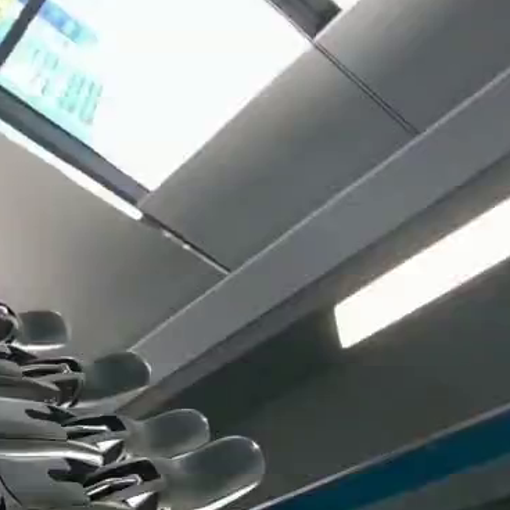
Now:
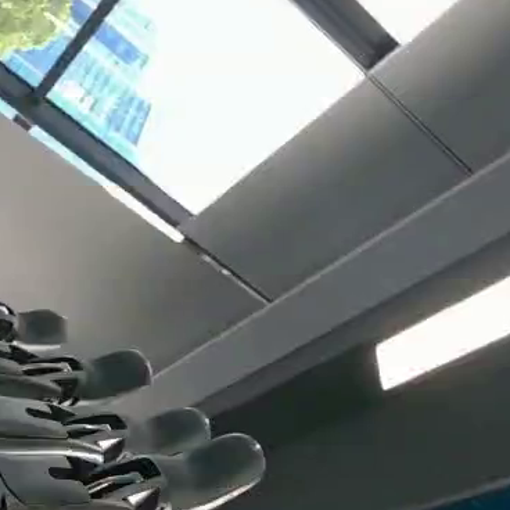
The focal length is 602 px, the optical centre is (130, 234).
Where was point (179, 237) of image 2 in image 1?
[138, 214]
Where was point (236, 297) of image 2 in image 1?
[197, 270]
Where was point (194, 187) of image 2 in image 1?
[148, 164]
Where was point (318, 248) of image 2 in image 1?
[274, 216]
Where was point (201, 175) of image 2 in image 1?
[157, 150]
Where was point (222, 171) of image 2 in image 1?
[176, 145]
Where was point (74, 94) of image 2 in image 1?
[23, 77]
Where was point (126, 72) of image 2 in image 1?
[76, 52]
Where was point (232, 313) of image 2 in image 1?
[193, 286]
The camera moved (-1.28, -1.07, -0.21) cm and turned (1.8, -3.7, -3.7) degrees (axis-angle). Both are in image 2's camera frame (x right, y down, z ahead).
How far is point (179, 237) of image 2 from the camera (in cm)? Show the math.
Same point in image 1: (138, 214)
Lens distortion: small
Corrected for the turn = (138, 214) rotated by (-1.8, 3.7, 3.7) degrees = (178, 235)
Parallax in y = 235 - 237 = -2 px, too small to triangulate
Estimated depth ≈ 346.1 cm
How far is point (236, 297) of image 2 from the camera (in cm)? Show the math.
Same point in image 1: (197, 270)
Lens distortion: small
Corrected for the turn = (197, 270) rotated by (-1.8, 3.7, 3.7) degrees = (234, 295)
Parallax in x = 234 - 236 = -2 px, too small to triangulate
Estimated depth ≈ 353.3 cm
